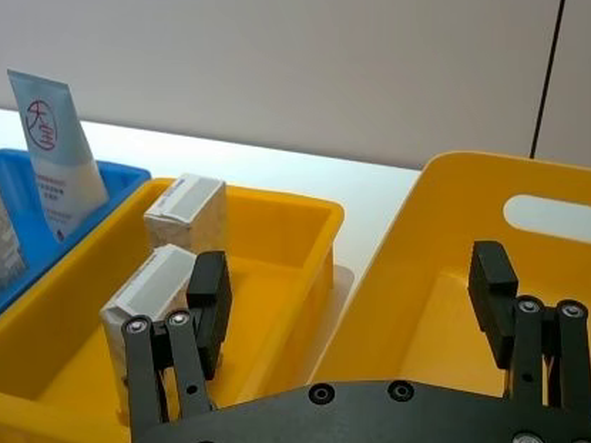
closer to viewer the surface at (547, 336) vs the surface at (333, 79):
the surface at (547, 336)
deeper of the surface at (342, 306) and the surface at (529, 93):
the surface at (529, 93)
the surface at (111, 227) observed depth:
17.6 inches
